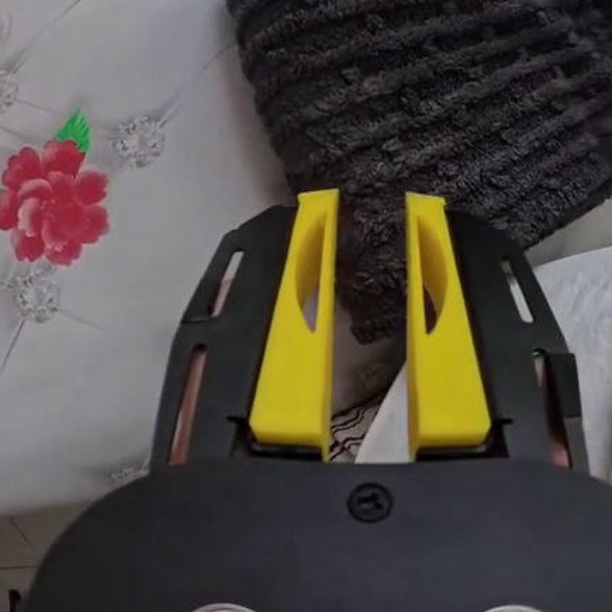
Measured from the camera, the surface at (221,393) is 77 mm away.
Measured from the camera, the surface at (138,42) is 234 mm away.
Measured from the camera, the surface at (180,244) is 267 mm away.
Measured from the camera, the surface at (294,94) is 211 mm away.
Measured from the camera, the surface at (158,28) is 235 mm away.
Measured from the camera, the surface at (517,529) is 49 mm away.
